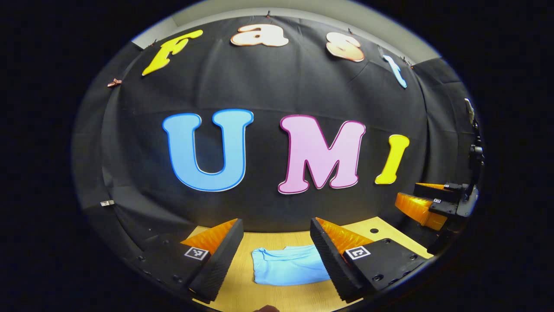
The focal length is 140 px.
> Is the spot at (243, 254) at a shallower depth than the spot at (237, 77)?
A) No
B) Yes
A
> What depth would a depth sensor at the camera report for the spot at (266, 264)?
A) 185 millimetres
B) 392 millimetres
B
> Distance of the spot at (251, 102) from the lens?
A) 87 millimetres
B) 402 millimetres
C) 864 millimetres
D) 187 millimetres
B
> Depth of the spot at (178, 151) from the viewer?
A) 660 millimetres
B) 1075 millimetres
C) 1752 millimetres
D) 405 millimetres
D
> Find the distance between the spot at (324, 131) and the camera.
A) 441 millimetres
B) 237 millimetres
A
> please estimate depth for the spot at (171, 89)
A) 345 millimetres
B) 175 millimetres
A
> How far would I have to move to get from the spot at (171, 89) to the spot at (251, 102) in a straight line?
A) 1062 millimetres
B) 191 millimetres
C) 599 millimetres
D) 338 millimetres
D
